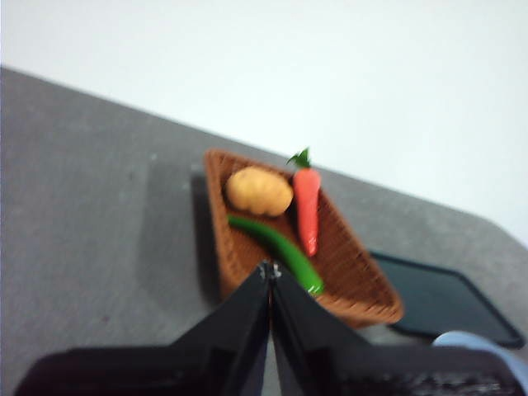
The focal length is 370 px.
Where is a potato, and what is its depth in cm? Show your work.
Pixel: (256, 190)
Edges: (227, 181), (289, 202)
Size in the image = sqrt((289 - 227)**2 + (202 - 181)**2) = 65 px
True size ~ 8.8 cm
Depth = focal length * true size / size in the image = 370 * 8.8 / 65 = 50.1 cm
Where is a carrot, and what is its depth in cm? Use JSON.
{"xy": [307, 179], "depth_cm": 54.4}
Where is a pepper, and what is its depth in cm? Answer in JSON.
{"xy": [286, 252], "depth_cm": 42.3}
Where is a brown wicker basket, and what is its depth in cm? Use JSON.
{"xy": [360, 296], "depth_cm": 41.0}
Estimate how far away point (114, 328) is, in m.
0.293
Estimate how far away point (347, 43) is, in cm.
75.0
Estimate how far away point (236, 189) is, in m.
0.487
